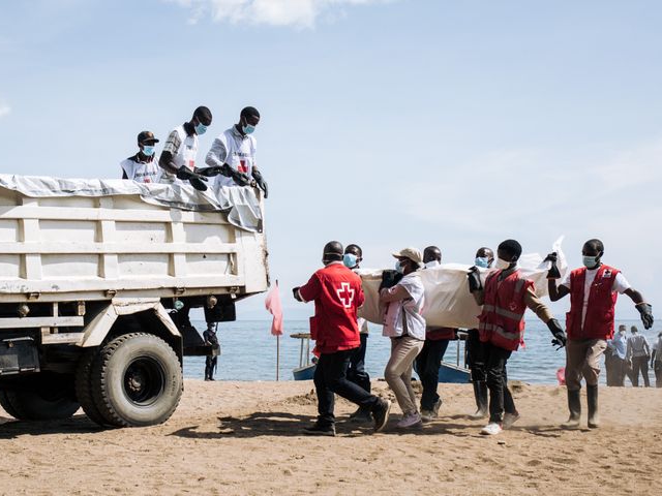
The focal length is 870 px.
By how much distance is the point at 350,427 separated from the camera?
9623 millimetres

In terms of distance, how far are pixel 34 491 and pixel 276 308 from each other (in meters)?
12.8

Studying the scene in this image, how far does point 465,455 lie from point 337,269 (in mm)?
2289

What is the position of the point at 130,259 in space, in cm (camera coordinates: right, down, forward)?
(-210, 12, 917)

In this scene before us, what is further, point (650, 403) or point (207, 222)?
point (650, 403)

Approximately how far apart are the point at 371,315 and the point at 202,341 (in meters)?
2.03

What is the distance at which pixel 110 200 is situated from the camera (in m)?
9.08

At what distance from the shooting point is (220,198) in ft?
32.3

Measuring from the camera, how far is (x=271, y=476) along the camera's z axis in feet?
22.7

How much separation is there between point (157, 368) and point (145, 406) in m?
0.43

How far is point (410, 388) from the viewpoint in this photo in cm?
955

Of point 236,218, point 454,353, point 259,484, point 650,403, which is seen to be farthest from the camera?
point 454,353

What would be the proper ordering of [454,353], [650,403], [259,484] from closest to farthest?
[259,484] → [650,403] → [454,353]

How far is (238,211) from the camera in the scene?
9.98 meters

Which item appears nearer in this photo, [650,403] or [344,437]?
[344,437]

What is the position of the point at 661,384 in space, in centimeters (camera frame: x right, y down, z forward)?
(824, 342, 2157)

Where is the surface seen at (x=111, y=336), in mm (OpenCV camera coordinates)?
(-2380, 958, 9477)

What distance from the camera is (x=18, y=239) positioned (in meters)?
8.40

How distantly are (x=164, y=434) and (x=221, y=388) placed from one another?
506cm

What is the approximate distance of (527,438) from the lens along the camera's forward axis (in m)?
8.74

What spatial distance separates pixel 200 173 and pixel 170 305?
157cm

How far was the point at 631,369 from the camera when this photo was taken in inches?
875
